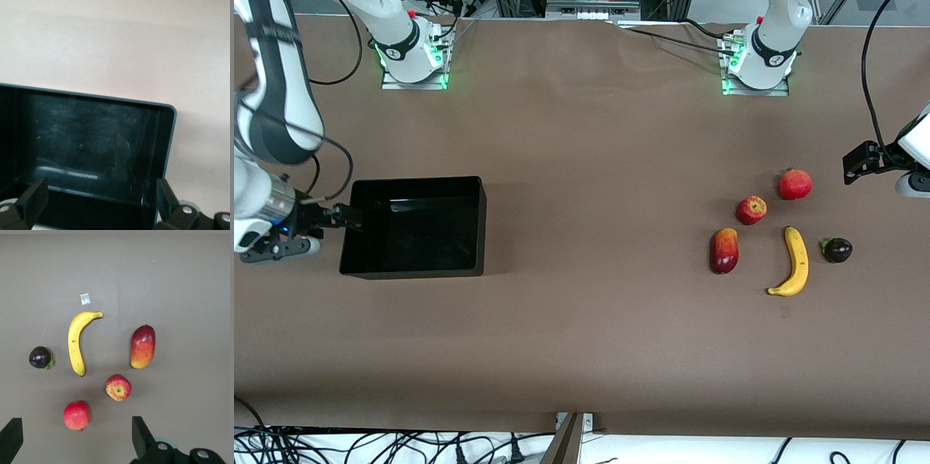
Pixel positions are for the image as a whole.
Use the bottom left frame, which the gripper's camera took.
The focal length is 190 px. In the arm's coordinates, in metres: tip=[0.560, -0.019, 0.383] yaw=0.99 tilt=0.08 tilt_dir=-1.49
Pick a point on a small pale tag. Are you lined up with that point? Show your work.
Small pale tag: pixel (85, 299)
Going straight down, the gripper lands at: (94, 354)
Offset right in the picture ≈ -0.025 m
Offset up in the picture ≈ 0.158 m
Picture right, in the arm's axes = (cos(yaw), sin(yaw)) = (cos(0.99), sin(0.99)) = (0.549, 0.836)
Picture up, in the arm's axes = (-sin(yaw), cos(yaw)) = (-0.836, 0.549)
Move = offset right · picture right + offset up · picture up = -0.025 · (0.549, 0.836) + 0.158 · (-0.836, 0.549) = (-0.146, 0.066) m
Goal = tip + move = (0.560, -0.019) + (-0.146, 0.066) = (0.414, 0.047) m
Distance to move = √((-0.146)² + 0.066²) = 0.160 m
Lined up (within 0.02 m)? 0.160 ≥ 0.02, so no
